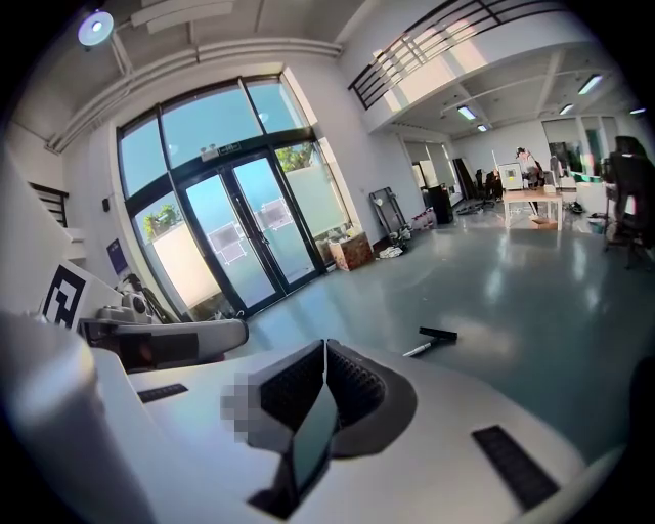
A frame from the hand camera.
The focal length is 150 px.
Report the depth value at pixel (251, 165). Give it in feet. 7.0 feet.
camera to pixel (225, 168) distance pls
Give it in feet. 6.4 feet.
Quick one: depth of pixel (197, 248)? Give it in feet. 6.4 feet.
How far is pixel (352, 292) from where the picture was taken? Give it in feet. 6.4 feet.
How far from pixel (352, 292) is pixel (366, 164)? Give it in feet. 8.3 feet.
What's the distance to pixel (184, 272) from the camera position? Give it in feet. 6.3 feet.
